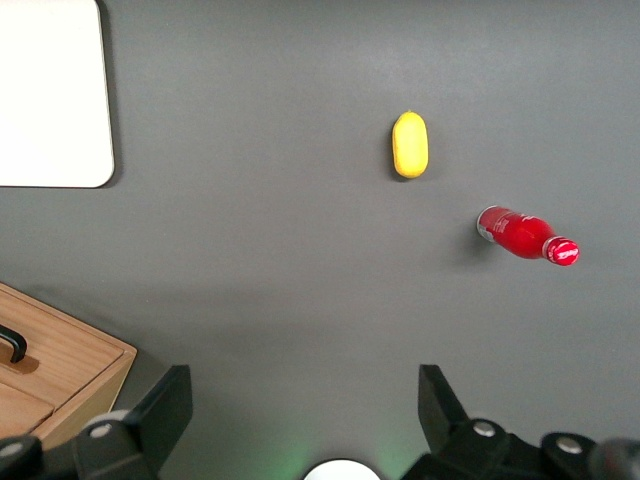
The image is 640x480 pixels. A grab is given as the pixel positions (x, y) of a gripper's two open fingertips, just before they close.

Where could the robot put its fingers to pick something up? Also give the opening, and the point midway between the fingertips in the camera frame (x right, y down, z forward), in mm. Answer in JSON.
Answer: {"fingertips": [[384, 146], [431, 143]], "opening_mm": 65, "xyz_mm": [115, -132, 530]}

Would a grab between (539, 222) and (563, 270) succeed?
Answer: Yes

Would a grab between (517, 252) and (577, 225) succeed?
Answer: Yes

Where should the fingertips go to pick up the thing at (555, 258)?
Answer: [[537, 266], [556, 225]]

